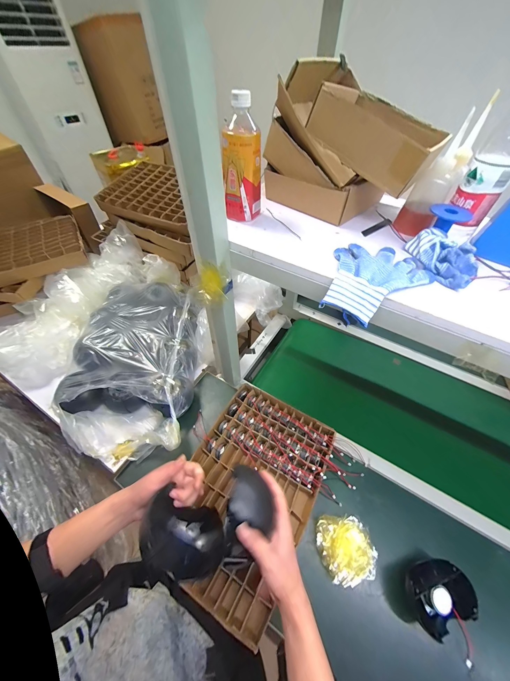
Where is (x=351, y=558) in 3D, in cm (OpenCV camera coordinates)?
(19.3, 43.8, 48.1)

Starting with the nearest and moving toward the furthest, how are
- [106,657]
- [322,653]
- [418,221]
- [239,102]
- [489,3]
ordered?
[106,657]
[322,653]
[239,102]
[418,221]
[489,3]

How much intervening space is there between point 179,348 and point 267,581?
2.030 feet

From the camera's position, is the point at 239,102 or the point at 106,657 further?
the point at 239,102

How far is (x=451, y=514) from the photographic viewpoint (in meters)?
0.60

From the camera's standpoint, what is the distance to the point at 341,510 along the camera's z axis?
0.61 metres

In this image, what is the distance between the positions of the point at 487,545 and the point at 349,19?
1187 mm

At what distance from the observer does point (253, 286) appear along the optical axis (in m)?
0.98

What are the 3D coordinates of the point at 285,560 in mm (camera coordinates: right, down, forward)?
(41, 290, 316)

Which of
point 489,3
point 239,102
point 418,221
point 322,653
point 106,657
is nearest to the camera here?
point 106,657

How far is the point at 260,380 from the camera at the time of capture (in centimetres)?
93.4

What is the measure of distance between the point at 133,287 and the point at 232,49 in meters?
0.82

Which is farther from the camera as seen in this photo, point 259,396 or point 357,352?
point 357,352

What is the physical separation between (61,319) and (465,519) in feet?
4.60

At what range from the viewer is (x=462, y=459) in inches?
27.16

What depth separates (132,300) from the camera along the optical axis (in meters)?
0.92

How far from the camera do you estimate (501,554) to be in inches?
22.02

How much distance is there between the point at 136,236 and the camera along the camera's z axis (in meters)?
1.01

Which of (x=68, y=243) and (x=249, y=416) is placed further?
(x=68, y=243)

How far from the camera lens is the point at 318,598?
0.52 meters

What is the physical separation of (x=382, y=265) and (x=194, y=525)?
0.53 m

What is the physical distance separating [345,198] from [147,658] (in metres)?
0.69

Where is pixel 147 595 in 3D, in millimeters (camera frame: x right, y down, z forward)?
(-147, 346, 326)
